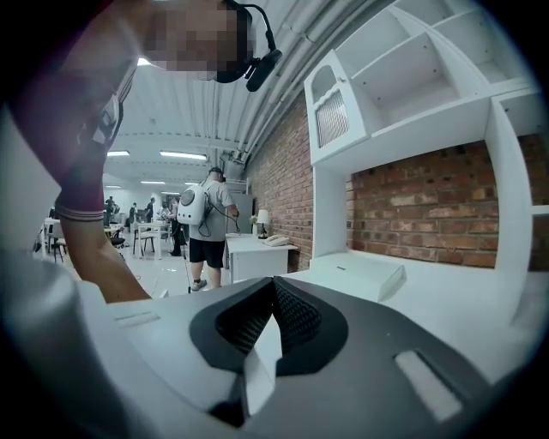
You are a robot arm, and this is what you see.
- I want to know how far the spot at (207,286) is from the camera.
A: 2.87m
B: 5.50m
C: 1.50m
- C
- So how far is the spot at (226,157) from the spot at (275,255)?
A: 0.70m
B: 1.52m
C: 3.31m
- C
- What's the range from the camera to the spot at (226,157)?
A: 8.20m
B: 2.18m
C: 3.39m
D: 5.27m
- C
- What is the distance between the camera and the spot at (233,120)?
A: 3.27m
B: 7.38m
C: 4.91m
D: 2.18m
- D
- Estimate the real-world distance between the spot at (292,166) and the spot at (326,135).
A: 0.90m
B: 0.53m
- A
